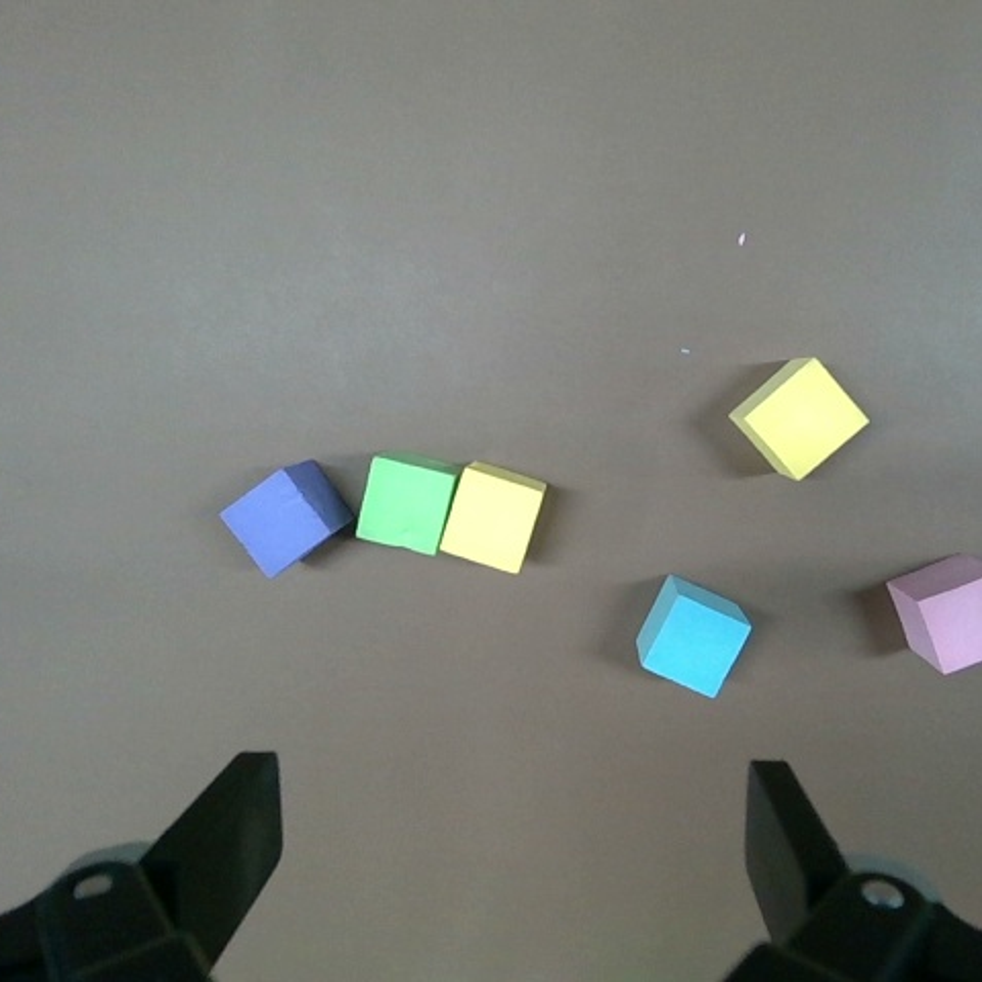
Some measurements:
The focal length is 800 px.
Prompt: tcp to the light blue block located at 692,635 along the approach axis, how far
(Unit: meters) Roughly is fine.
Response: 0.41 m in the pointing direction.

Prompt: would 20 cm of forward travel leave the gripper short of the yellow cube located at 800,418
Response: Yes

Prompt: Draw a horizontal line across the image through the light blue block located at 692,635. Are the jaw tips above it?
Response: No.

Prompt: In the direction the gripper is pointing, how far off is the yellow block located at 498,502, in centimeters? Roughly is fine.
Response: 40 cm forward.

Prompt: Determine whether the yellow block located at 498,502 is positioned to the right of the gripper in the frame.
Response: No

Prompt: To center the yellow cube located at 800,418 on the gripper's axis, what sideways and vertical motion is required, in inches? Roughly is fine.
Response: Go 7 in right and 3 in up.

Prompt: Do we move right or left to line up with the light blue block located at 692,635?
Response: The light blue block located at 692,635? right.

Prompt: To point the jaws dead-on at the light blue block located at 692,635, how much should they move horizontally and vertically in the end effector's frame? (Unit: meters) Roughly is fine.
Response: Move 0.10 m right and 0.07 m down.

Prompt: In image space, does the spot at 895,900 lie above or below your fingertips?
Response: In the picture, the spot at 895,900 is below the fingertips.

